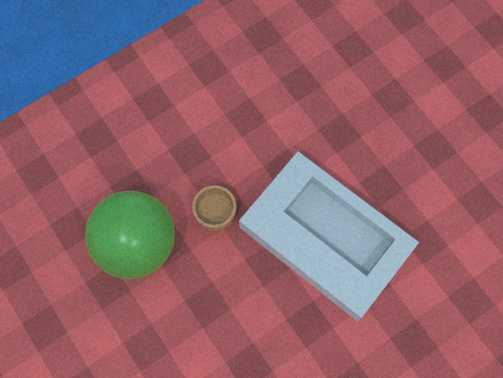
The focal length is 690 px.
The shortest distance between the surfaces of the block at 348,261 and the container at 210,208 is 0.006 meters.
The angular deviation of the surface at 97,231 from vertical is 53°.
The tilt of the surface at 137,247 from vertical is 54°.
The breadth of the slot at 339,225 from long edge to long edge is 0.037 meters.
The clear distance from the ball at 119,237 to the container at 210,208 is 0.020 meters.
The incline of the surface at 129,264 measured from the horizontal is 55°.
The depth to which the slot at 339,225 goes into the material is 0.016 meters.
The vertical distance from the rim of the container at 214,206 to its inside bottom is 0.012 meters.
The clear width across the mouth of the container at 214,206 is 0.030 meters.
